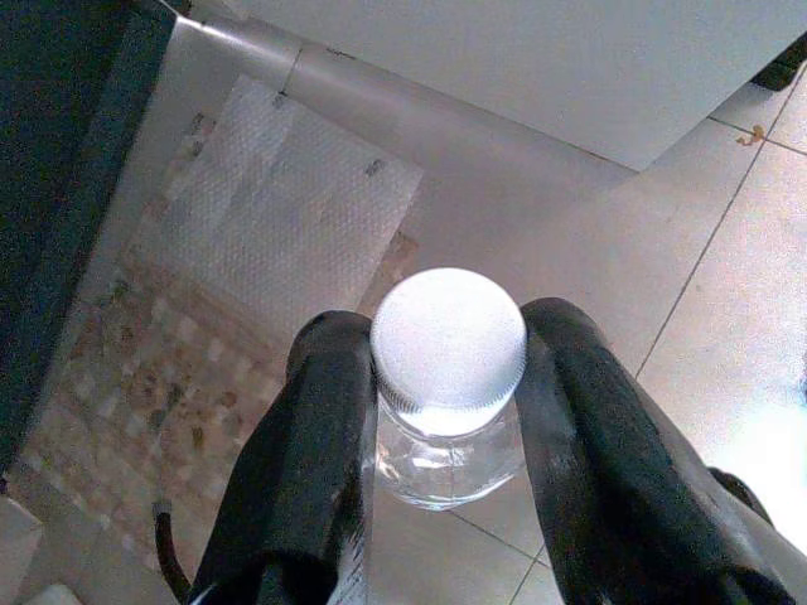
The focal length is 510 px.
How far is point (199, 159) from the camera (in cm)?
75.2
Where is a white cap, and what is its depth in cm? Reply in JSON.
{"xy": [449, 330], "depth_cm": 8.9}
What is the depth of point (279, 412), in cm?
6.8
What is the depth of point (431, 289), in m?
0.094
